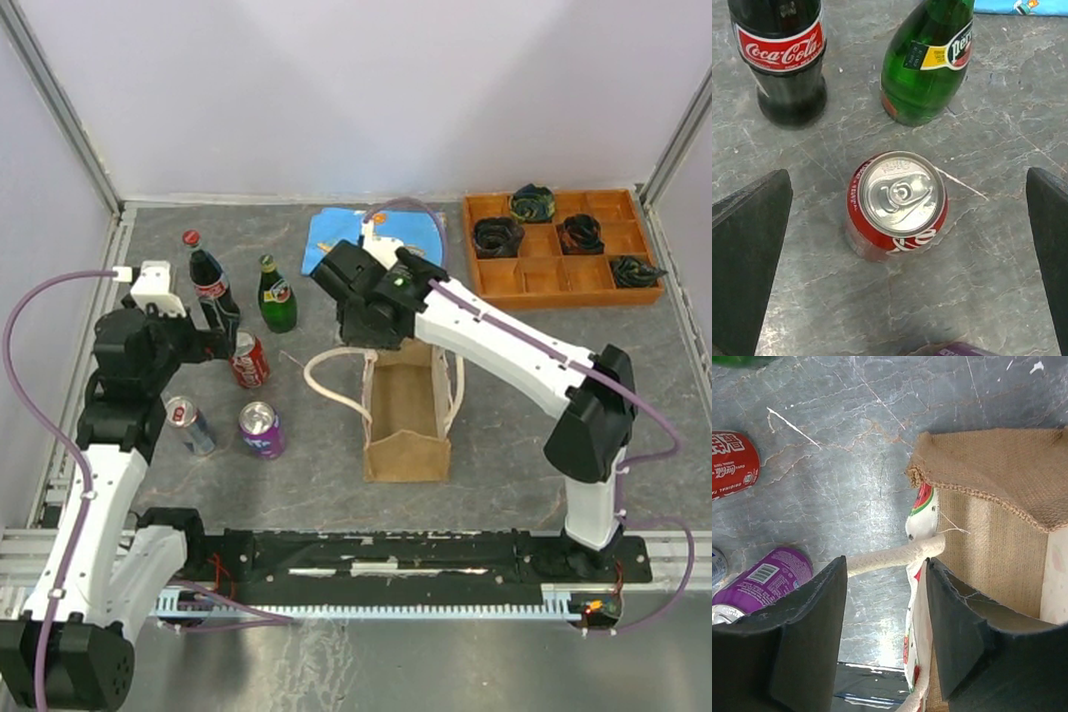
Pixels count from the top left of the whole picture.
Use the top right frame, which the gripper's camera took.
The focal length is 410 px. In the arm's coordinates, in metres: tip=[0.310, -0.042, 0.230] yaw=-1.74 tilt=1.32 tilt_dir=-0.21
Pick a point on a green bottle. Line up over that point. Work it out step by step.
Green bottle: at (932, 44)
Where the gripper would land: (878, 230)
Error right in the image ≈ 0.032 m
Error up in the image ≈ 0.125 m
Image right, in the arm's axes = (cos(yaw), sin(yaw)) = (cos(-1.74), sin(-1.74)) = (-0.168, -0.986)
Image up, in the arm's axes = (-sin(yaw), cos(yaw)) = (0.986, -0.168)
Move = error right * image right + error up * image up = 0.032 * (-0.168, -0.986) + 0.125 * (0.986, -0.168) = (0.118, -0.053) m
Goal = tip + move = (0.310, -0.042) + (0.118, -0.053) = (0.428, -0.095) m
Length of the move = sqrt(0.118^2 + (-0.053)^2) = 0.129 m
Lined up before moving (within 0.02 m)? 0.129 >= 0.02, so no
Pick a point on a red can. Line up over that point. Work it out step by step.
Red can: at (897, 206)
Where the gripper would land: (878, 230)
Error right in the image ≈ 0.011 m
Error up in the image ≈ 0.014 m
Image right, in the arm's axes = (cos(yaw), sin(yaw)) = (cos(-1.74), sin(-1.74)) = (-0.168, -0.986)
Image up, in the arm's axes = (-sin(yaw), cos(yaw)) = (0.986, -0.168)
Move = error right * image right + error up * image up = 0.011 * (-0.168, -0.986) + 0.014 * (0.986, -0.168) = (0.012, -0.013) m
Goal = tip + move = (0.310, -0.042) + (0.012, -0.013) = (0.322, -0.055) m
Length of the move = sqrt(0.012^2 + (-0.013)^2) = 0.018 m
Lined up before moving (within 0.02 m)? 0.018 < 0.02, so yes
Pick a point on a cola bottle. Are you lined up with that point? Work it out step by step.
Cola bottle: at (780, 28)
Where the gripper would land: (878, 230)
Error right in the image ≈ -0.065 m
Error up in the image ≈ 0.105 m
Image right, in the arm's axes = (cos(yaw), sin(yaw)) = (cos(-1.74), sin(-1.74)) = (-0.168, -0.986)
Image up, in the arm's axes = (-sin(yaw), cos(yaw)) = (0.986, -0.168)
Move = error right * image right + error up * image up = -0.065 * (-0.168, -0.986) + 0.105 * (0.986, -0.168) = (0.114, 0.046) m
Goal = tip + move = (0.310, -0.042) + (0.114, 0.046) = (0.424, 0.004) m
Length of the move = sqrt(0.114^2 + 0.046^2) = 0.123 m
Lined up (within 0.02 m)? 0.123 >= 0.02, so no
